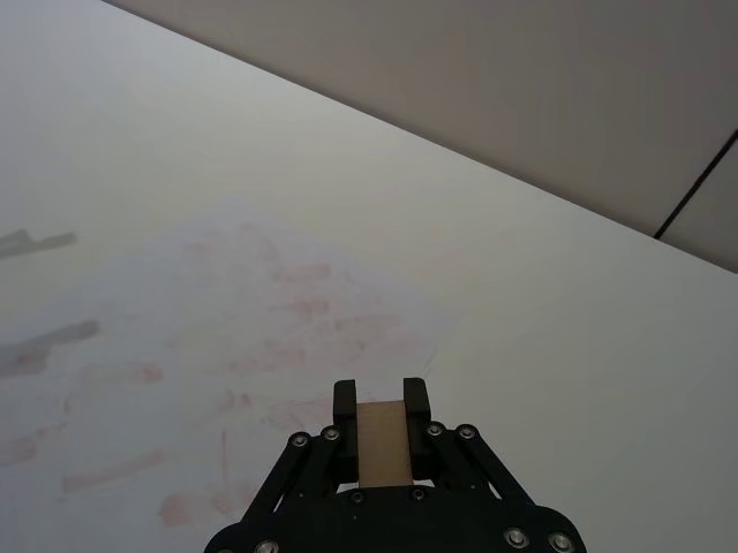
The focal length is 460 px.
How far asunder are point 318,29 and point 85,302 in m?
0.351

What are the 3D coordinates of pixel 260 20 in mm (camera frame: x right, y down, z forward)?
(-117, -282, 493)

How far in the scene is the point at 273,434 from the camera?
24.0cm

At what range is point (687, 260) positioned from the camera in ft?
1.277

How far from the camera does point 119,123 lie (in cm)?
41.0

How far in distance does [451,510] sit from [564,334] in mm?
241

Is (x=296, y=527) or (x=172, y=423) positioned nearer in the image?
(x=296, y=527)

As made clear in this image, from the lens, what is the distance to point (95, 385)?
24.3 cm

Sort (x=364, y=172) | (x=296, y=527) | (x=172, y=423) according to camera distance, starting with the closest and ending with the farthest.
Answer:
1. (x=296, y=527)
2. (x=172, y=423)
3. (x=364, y=172)

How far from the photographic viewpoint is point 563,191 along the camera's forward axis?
1.414 ft

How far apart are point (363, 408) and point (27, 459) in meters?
0.173

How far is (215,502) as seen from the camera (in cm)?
21.4

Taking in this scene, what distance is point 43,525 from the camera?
19.7cm

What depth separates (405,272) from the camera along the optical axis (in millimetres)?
335

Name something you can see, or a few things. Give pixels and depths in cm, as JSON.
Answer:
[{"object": "stamp", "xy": [383, 440], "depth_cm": 15.4}]

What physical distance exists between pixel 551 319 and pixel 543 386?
0.191 ft

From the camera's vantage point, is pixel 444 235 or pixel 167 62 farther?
pixel 167 62

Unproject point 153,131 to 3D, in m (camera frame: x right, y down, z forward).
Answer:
(-0.193, -0.132, 0.409)
